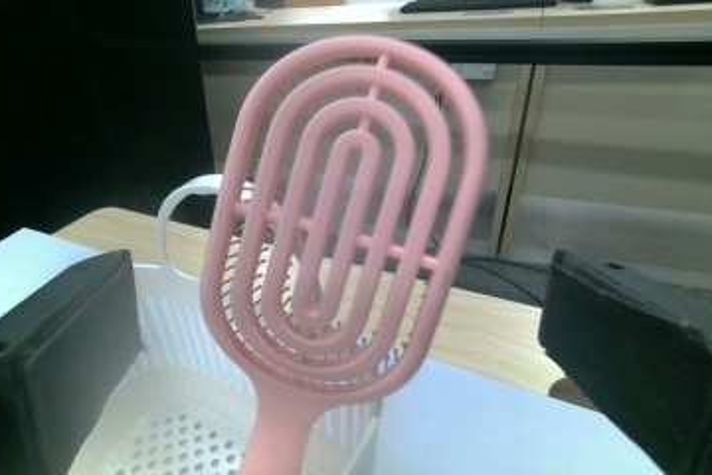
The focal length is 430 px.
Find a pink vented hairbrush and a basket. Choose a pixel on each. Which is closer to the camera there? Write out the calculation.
Pink vented hairbrush: pixel (307, 305), depth ≈ 13.4 cm
Basket: pixel (177, 420), depth ≈ 25.4 cm
Comparison: 13.4 < 25.4
Closer to the camera: pink vented hairbrush
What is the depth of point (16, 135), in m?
1.111
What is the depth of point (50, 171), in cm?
121.9
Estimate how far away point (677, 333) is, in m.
0.064
